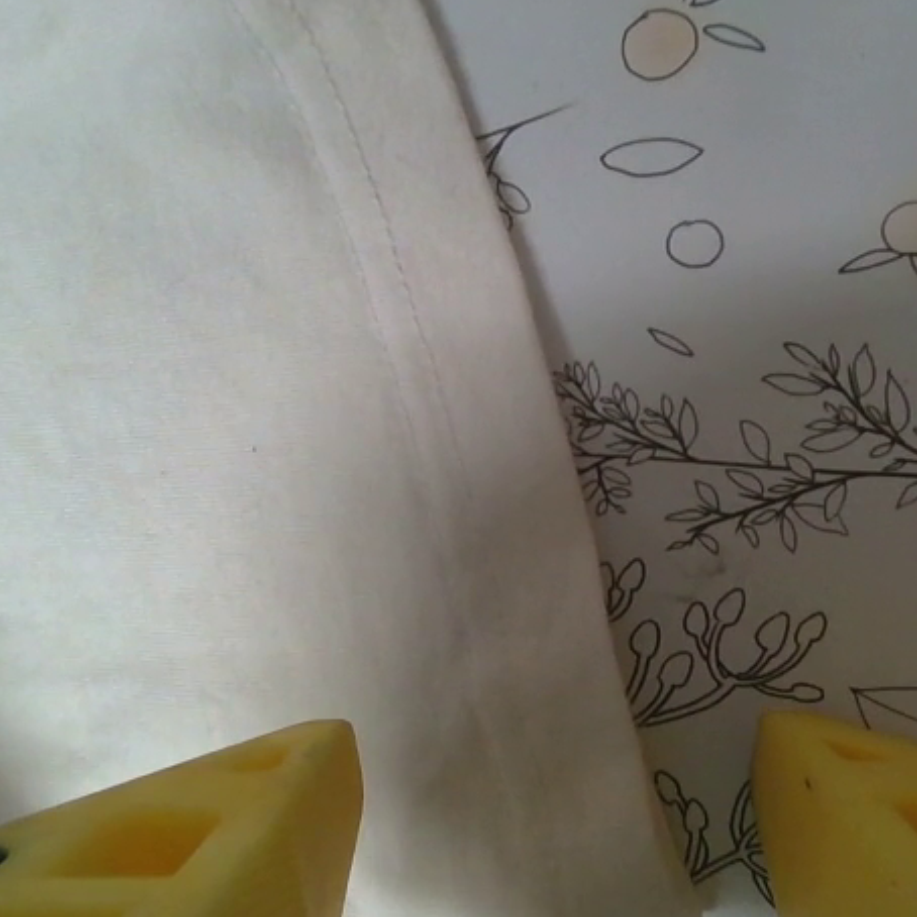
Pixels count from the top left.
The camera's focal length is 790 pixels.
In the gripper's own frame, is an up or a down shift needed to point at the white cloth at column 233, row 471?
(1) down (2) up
2
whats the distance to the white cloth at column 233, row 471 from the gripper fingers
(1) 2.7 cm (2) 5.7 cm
2
